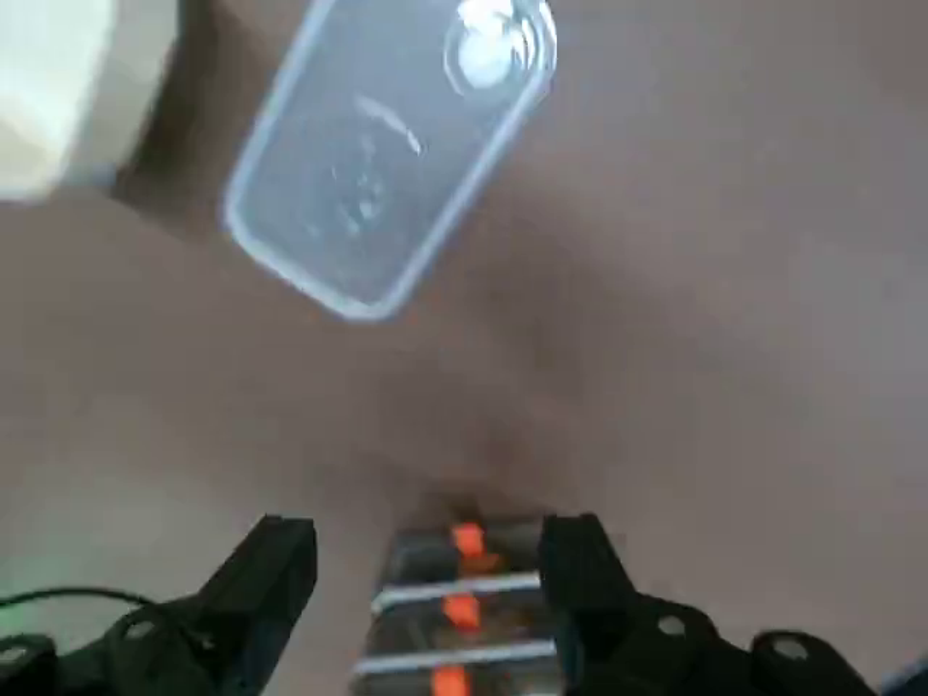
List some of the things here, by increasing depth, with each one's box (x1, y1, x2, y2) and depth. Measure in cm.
1. white container: [0, 0, 178, 202]; 20.4 cm
2. clear plastic container: [225, 0, 557, 320]; 29.0 cm
3. clear plastic container: [365, 589, 555, 660]; 31.4 cm
4. clear plastic container: [371, 519, 541, 613]; 36.4 cm

